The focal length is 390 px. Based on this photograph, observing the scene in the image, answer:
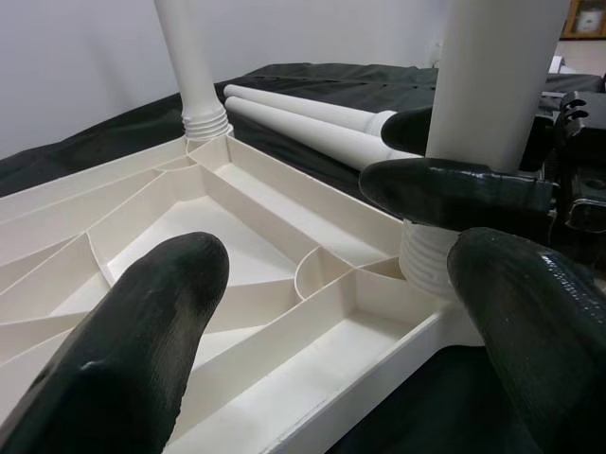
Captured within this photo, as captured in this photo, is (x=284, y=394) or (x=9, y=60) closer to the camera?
(x=284, y=394)

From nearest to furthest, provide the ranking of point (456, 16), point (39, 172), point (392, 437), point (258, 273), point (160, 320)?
point (160, 320) < point (456, 16) < point (392, 437) < point (258, 273) < point (39, 172)

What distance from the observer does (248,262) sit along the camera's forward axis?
0.29 meters

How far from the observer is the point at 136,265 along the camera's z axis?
0.07m

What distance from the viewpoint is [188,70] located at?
0.40m

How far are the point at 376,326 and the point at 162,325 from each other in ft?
0.55

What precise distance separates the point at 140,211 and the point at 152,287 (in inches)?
11.43

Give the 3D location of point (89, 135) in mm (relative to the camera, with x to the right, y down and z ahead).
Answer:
(-288, -119, 503)

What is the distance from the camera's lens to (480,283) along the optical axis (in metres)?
0.09

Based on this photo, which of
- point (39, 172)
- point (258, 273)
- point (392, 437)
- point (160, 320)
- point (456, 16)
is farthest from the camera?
point (39, 172)

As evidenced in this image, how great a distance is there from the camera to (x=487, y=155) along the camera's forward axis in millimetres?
142

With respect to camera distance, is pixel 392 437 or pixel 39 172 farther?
pixel 39 172

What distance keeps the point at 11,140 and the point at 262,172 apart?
354 millimetres

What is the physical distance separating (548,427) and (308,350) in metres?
0.15

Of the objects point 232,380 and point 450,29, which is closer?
point 450,29

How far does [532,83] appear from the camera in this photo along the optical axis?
0.425ft

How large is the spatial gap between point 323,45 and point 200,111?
22.84 inches

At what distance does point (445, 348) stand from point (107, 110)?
569 millimetres

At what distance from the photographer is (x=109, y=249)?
0.985 feet

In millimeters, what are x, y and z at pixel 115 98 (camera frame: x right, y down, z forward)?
(-288, -191, 571)

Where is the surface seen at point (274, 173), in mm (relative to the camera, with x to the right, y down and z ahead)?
(-31, -50, 368)

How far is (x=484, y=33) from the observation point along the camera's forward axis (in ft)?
0.42

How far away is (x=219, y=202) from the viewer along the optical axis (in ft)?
1.22
